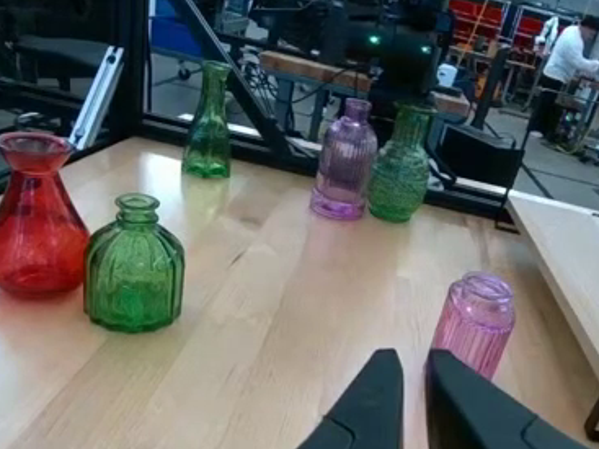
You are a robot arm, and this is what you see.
(1) Counting everything to the gripper's left as seen by the camera, is the ribbed pink vase near (457, 335) one of the things counted?
(a) no
(b) yes
Solution: (a) no
(2) From the camera's view, which way, right or left, would the gripper need to slide to meet the ribbed pink vase near (457, 335)?
(a) right
(b) left
Solution: (a) right
